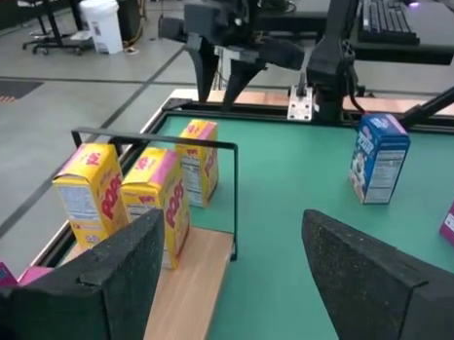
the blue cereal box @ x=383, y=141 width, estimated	71 mm
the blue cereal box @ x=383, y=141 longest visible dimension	136 mm
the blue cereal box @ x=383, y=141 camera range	425 mm
